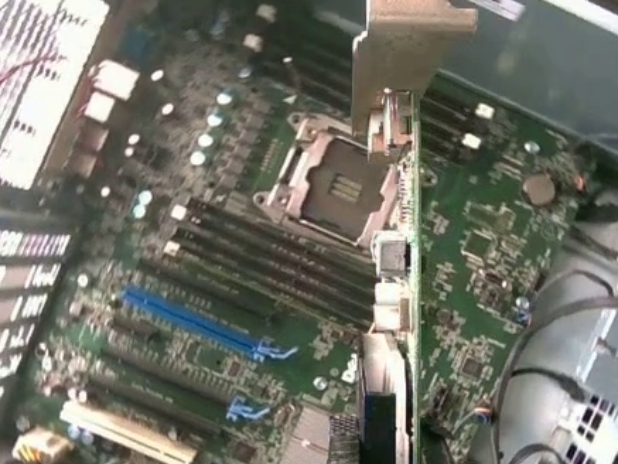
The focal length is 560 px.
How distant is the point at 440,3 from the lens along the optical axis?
0.117 metres

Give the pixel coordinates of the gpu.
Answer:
(398, 343)

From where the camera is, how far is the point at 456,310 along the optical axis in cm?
35.2

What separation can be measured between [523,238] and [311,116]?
15.7 centimetres

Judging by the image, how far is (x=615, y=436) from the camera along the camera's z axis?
1.003 ft

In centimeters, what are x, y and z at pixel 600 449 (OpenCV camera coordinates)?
(17.7, 13.2, 31.5)

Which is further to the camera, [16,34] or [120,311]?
[120,311]

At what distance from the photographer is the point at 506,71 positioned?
30.9 centimetres

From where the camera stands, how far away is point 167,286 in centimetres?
36.2

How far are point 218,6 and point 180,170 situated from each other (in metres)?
0.107

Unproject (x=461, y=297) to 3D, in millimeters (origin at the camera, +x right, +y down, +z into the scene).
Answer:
(99, 43, 352)

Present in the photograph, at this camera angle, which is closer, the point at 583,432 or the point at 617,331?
the point at 617,331

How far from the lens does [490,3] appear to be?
0.818 feet

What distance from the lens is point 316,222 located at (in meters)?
0.355

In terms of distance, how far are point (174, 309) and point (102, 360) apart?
0.196 feet

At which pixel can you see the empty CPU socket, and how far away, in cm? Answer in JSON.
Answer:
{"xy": [341, 187], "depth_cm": 35.7}

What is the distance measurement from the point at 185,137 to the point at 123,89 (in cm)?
4.6

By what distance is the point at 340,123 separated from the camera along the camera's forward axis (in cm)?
35.9
